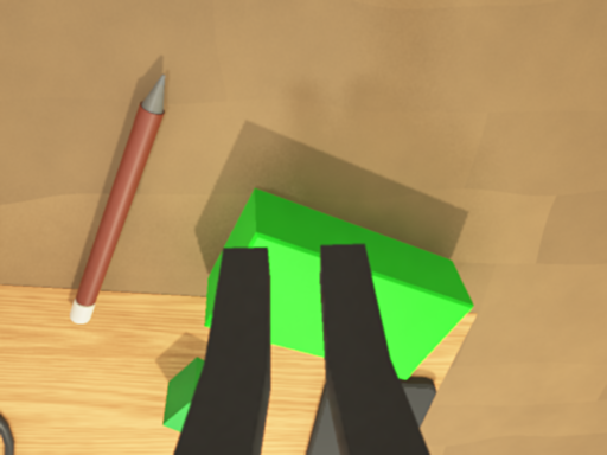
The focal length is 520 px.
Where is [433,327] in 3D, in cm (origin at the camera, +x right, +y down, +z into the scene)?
(5.9, 4.5, 23.7)

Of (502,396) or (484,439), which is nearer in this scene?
(502,396)

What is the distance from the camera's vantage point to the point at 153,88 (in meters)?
0.187

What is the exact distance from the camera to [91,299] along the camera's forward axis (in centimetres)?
24.0

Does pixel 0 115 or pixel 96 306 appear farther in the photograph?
pixel 96 306

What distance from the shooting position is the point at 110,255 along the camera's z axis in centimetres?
22.8

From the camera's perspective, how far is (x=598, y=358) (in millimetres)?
319

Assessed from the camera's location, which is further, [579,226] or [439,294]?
[579,226]

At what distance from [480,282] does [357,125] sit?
115 mm

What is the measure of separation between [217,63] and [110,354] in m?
0.169

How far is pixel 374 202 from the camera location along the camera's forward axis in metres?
0.233

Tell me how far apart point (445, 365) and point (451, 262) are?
3.34 inches

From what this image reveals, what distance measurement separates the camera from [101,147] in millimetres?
206

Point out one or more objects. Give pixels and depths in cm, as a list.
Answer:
- block (398, 269): 22.5 cm
- pen (120, 200): 21.0 cm

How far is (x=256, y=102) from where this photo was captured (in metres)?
0.200

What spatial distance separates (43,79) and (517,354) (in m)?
0.282

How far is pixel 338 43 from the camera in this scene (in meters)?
0.190

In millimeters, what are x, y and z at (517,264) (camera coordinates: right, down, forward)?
(108, 19, 265)
